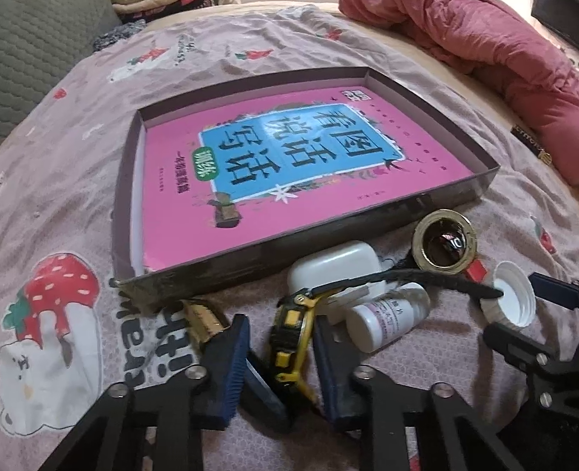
Q1. does the camera sit more than 3 inches from the shallow dark box at [449, 202]
Yes or no?
A1. Yes.

Q2. Is the battery at [202, 322] set back farther from the camera than the white earbud case at [336, 267]? Yes or no?
A2. No.

Q3. depth from camera for the pink book at [287, 162]
Tell me briefly.
A3. About 8.3 inches.

